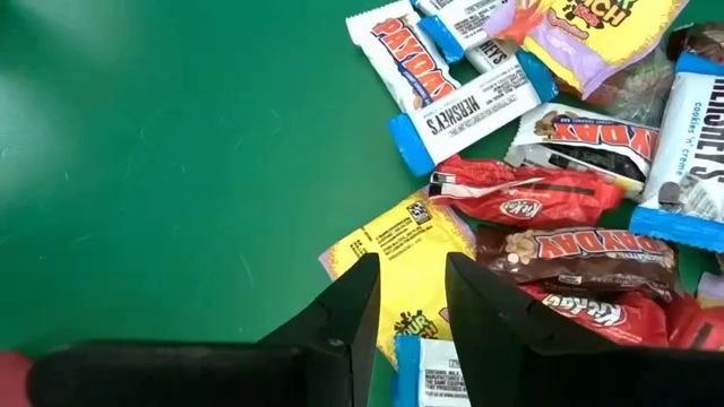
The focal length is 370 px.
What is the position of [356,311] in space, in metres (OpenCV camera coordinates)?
(-0.002, 0.020, 0.069)

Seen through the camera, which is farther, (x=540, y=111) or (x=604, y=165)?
(x=540, y=111)

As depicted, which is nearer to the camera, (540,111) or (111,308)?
(540,111)

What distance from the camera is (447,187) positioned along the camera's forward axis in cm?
18.8

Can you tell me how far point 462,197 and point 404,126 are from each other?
0.047 metres

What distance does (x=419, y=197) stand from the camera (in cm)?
20.4

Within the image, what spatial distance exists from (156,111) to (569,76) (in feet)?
0.820

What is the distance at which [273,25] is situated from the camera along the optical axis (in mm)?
245

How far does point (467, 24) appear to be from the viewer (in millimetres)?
205

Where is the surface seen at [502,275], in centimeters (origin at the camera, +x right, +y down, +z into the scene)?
(6.4, 3.2, 17.0)

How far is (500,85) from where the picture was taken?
0.644ft

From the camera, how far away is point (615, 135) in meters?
0.178

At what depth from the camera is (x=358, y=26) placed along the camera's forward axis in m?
0.222

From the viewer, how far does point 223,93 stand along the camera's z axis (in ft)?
0.784

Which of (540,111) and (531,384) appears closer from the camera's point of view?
(531,384)

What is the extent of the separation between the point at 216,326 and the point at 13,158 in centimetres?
19.4

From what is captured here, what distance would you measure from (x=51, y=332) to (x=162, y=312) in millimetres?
74
